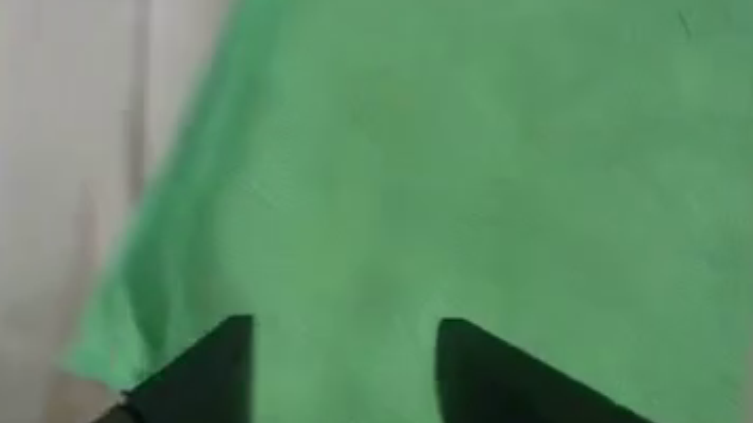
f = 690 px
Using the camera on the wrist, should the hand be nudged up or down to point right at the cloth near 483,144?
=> The answer is up.
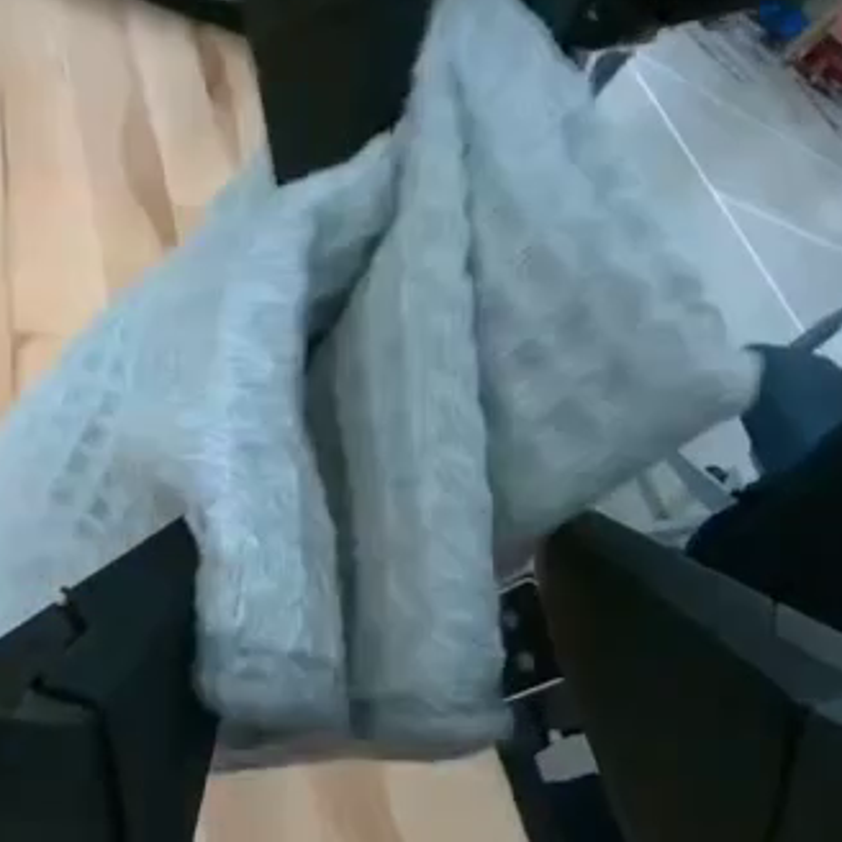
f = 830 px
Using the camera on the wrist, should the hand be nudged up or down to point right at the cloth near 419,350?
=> The answer is up.
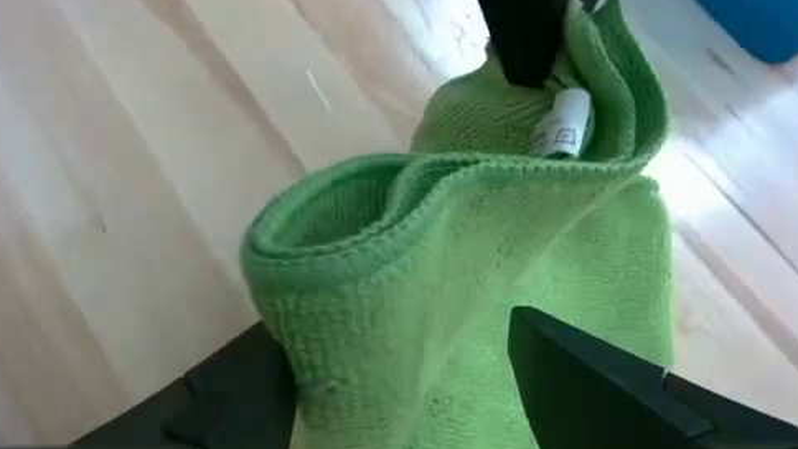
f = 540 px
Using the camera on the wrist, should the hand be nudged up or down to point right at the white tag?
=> The answer is up.
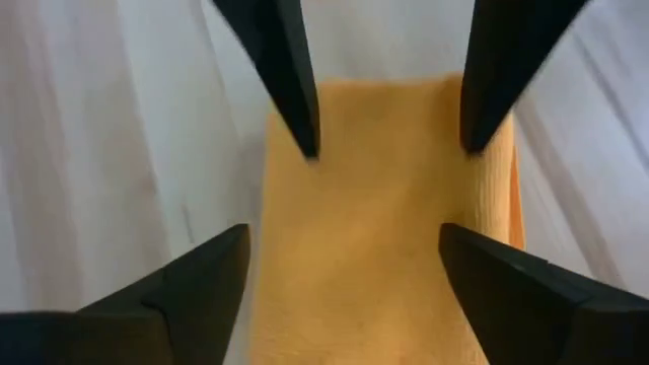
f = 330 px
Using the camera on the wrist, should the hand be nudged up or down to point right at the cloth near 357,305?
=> The answer is down.
